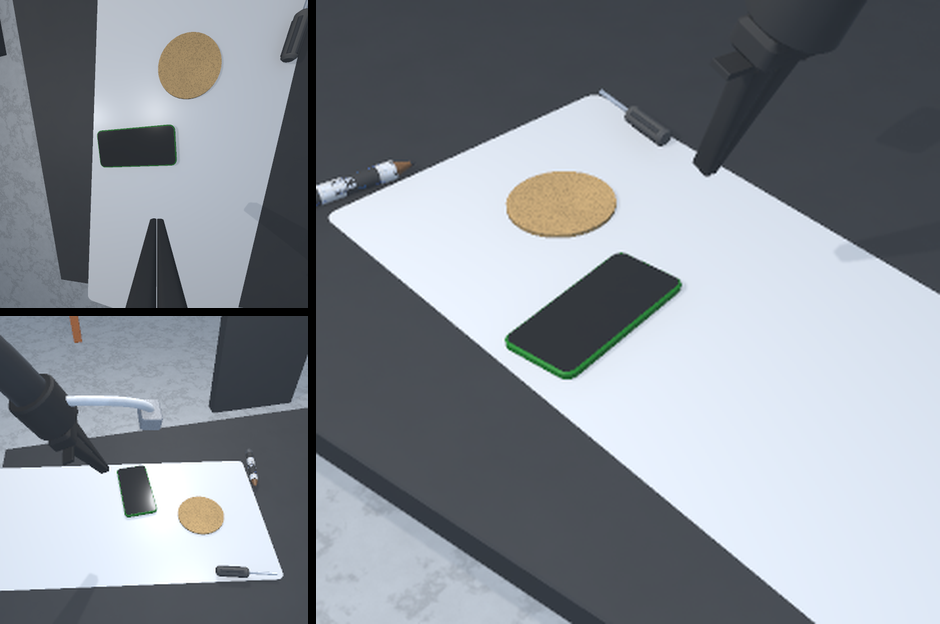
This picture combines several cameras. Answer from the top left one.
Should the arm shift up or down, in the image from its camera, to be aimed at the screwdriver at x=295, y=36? Up.
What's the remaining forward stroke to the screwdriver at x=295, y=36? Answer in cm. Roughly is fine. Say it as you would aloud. Sixteen centimetres.
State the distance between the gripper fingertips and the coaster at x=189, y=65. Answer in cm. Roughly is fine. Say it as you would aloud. Twenty-three centimetres.
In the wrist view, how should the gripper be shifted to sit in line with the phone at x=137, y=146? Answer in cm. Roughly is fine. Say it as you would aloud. Left by four centimetres, up by zero centimetres.
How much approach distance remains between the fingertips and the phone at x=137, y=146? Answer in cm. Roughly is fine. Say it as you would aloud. Fifteen centimetres.
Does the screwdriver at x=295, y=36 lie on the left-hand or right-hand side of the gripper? Right.
